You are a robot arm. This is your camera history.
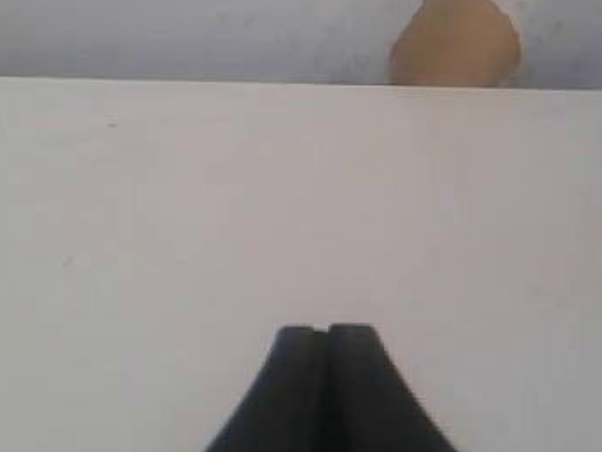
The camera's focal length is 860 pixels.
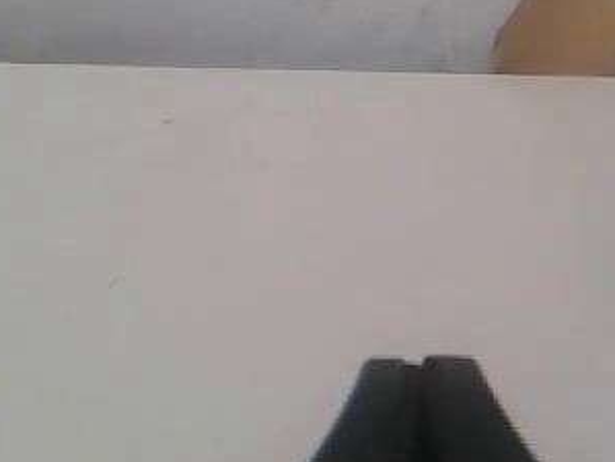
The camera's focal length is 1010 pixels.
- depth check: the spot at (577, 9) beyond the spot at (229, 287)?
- yes
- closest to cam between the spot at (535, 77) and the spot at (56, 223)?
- the spot at (56, 223)
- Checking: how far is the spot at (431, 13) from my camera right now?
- 74.1 cm
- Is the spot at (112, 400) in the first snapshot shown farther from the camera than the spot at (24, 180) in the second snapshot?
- no
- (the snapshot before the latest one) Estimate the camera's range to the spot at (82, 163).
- 60.8 cm
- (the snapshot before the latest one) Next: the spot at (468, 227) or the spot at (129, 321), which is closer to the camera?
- the spot at (129, 321)
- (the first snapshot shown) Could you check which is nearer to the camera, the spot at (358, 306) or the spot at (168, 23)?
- the spot at (358, 306)
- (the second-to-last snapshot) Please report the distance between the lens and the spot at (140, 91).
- 72.9 cm
